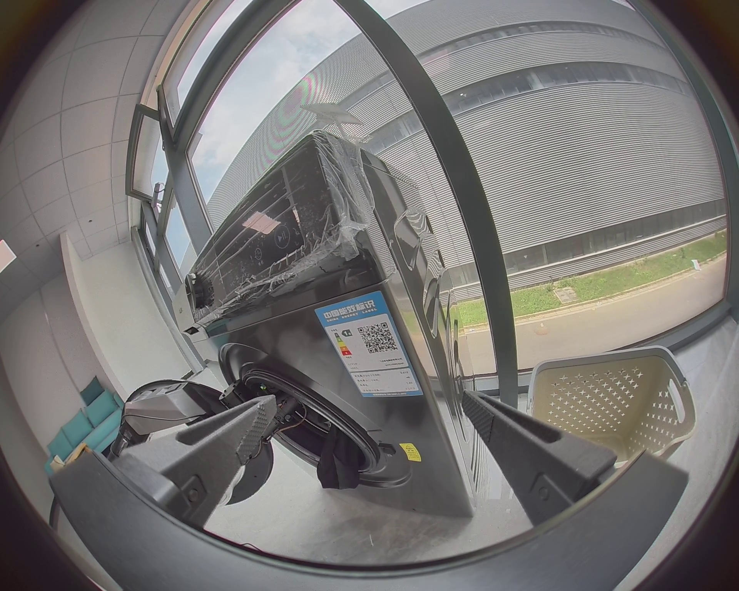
Please estimate how far point column 243, row 301 lies from point column 262, row 379. Measure in millimeters. 160 millimeters
From this vantage point, how far off is point column 351, row 278, in millimeters? 157 millimeters
Let me know the depth of point column 253, row 282. Measure in millimeters. 178 millimeters
Of point column 262, row 379 and point column 321, row 350, which is a longer way from the camera? Point column 262, row 379
